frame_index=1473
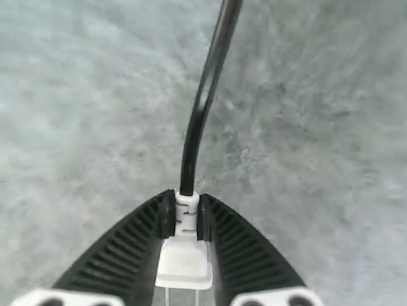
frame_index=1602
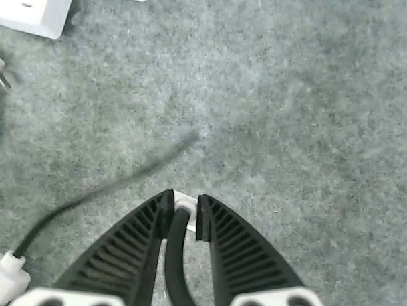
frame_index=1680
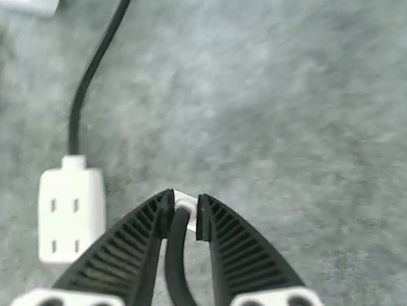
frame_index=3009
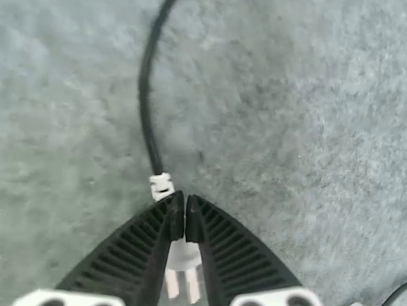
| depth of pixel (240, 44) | 141 mm |
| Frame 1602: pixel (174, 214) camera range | 125 mm |
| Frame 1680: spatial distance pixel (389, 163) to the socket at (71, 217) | 182 mm |
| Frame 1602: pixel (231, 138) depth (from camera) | 184 mm |
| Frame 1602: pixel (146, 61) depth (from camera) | 183 mm |
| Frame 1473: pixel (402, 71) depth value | 133 mm |
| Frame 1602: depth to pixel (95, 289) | 78 mm |
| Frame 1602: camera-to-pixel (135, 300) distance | 78 mm |
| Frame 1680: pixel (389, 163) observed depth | 176 mm |
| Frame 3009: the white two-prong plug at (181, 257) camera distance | 127 mm |
